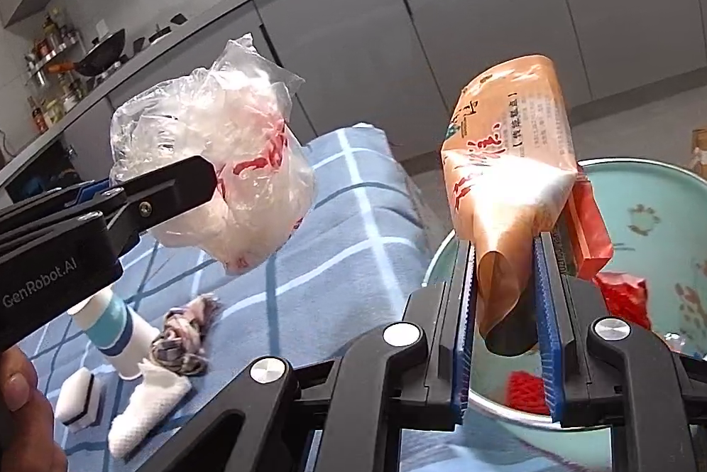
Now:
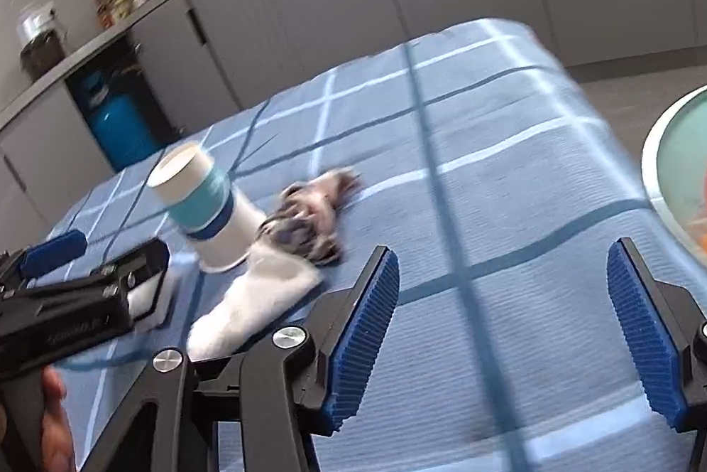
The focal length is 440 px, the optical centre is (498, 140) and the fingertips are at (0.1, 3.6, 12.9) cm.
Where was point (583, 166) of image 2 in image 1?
[371, 289]
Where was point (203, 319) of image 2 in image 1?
[118, 418]
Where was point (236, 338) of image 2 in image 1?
[138, 433]
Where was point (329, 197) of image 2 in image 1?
[197, 319]
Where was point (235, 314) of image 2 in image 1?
[136, 414]
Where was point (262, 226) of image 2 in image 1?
[152, 344]
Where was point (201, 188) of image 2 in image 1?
[105, 315]
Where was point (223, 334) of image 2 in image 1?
[130, 430]
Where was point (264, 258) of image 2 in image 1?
[149, 372]
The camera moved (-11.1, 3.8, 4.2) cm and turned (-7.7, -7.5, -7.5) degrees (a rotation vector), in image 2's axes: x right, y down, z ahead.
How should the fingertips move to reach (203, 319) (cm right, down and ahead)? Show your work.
Match in image 1: (118, 418)
Lens distortion: too large to triangulate
Depth ≈ 21.1 cm
Right of the camera ≈ -18.4 cm
Down from the camera ≈ 11.2 cm
From the fingertips = (right, down, depth) − fingertips = (-18.4, 11.2, 21.1) − (0.1, 3.6, 12.9) = (-18.5, 7.6, 8.2) cm
Between the fingers? no
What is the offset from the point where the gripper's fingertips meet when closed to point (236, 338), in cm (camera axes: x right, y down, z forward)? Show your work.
Match in image 1: (138, 433)
Lens distortion: too large to triangulate
Depth ≈ 20.2 cm
Right of the camera ≈ -15.2 cm
Down from the camera ≈ 11.5 cm
From the fingertips = (right, down, depth) − fingertips = (-15.2, 11.5, 20.2) − (0.1, 3.6, 12.9) = (-15.3, 7.9, 7.3) cm
Between the fingers? no
